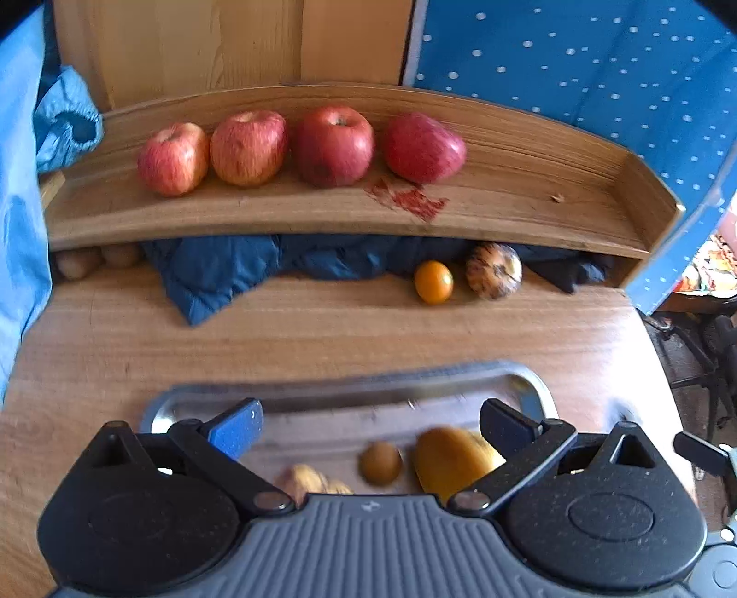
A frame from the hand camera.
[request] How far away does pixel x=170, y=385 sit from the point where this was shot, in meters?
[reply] About 0.224 m from the camera.
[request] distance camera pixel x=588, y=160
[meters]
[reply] 0.302 m from the camera.
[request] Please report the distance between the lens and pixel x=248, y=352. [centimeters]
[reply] I'd say 24.9 cm.
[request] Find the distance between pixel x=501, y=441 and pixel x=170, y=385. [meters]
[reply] About 0.228 m.
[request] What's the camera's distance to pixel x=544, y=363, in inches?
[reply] 10.7 in or so.
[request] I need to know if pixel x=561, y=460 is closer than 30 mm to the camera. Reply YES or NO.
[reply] NO
